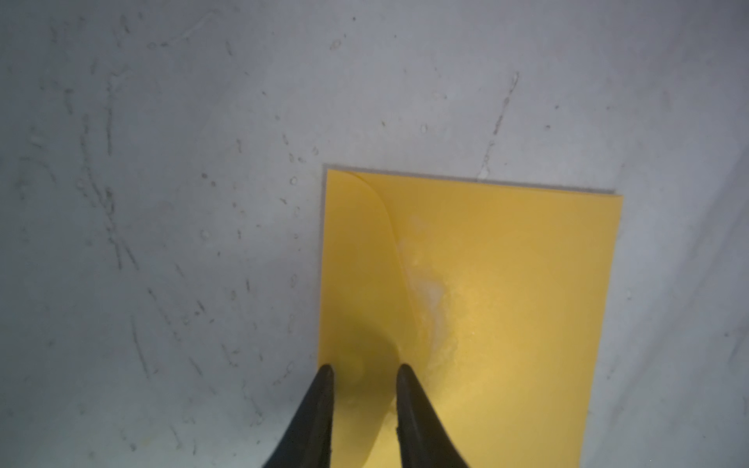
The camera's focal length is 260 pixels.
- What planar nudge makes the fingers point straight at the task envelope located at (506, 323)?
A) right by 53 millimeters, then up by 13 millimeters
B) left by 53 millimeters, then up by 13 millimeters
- A
